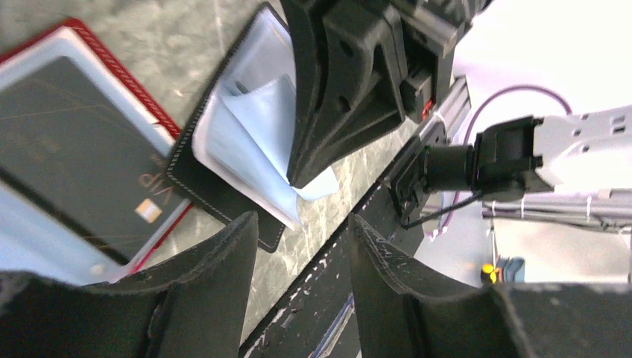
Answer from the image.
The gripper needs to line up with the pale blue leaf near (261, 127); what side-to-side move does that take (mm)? left by 29 mm
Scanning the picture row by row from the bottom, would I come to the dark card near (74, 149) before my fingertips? no
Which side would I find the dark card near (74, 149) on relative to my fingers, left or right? left
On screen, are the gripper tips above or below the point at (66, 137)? below
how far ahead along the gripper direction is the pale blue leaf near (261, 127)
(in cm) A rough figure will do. approximately 8 cm
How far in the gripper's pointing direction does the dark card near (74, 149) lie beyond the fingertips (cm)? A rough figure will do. approximately 2 cm
